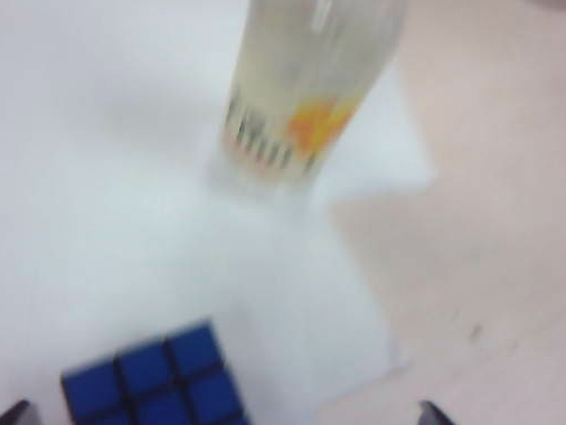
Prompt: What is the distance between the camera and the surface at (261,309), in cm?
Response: 26.9 cm

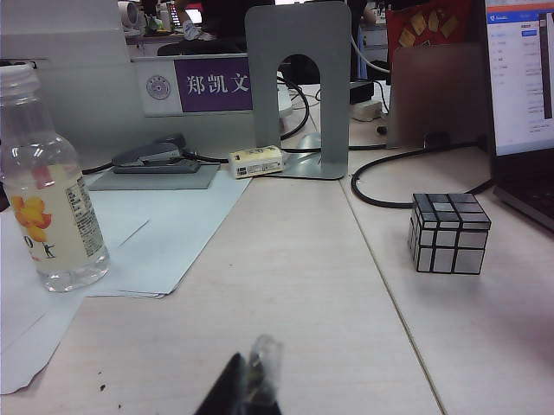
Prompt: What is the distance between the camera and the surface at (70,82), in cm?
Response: 60.9 cm

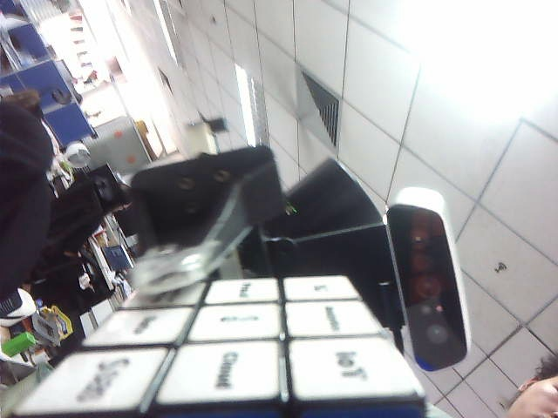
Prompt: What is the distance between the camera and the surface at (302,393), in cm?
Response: 5.8 cm

